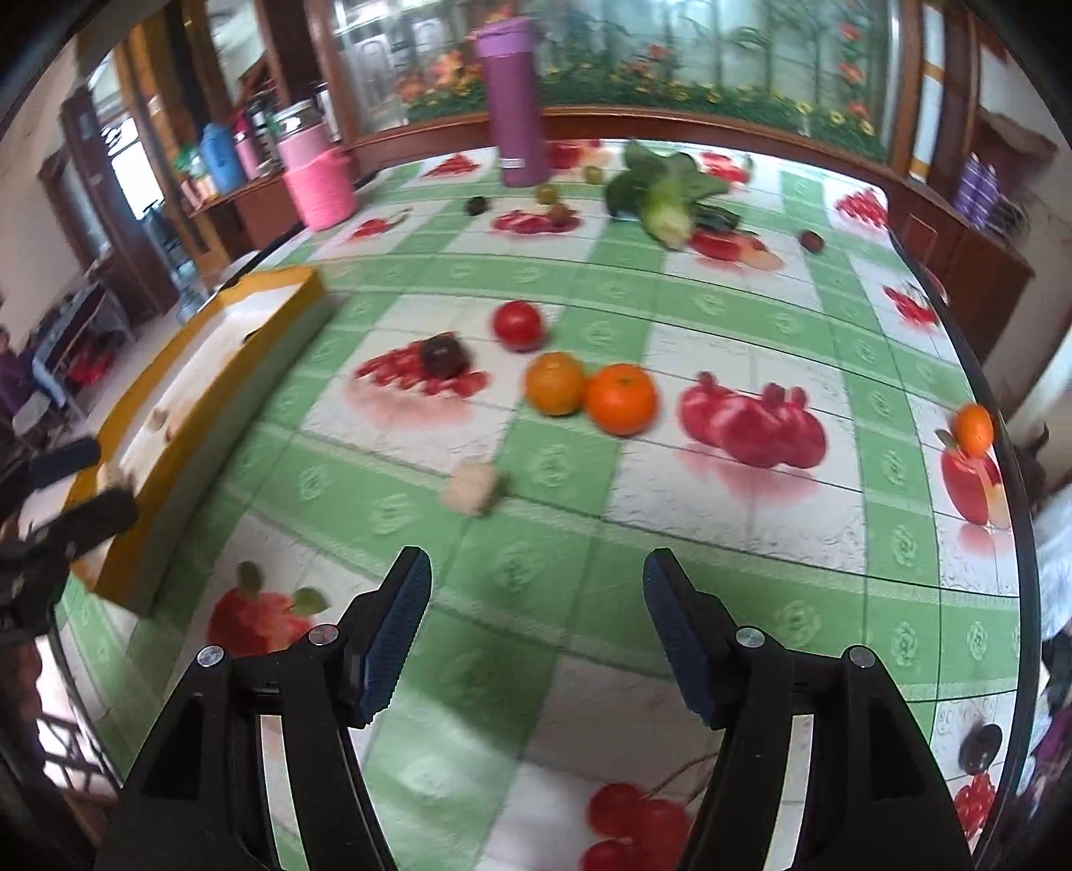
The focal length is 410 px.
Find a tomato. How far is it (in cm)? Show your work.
Location: (518, 325)
Edges: (495, 339), (542, 315)
Size in the image = √((542 - 495)² + (339 - 315)²) = 53 px
Physical size ≈ 3.0 cm
Distance from the camera = focal length × physical size / size in the image = 410 × 3.0 / 53 = 23.2 cm
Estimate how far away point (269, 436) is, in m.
0.231
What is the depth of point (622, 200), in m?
0.319
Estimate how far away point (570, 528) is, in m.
0.176
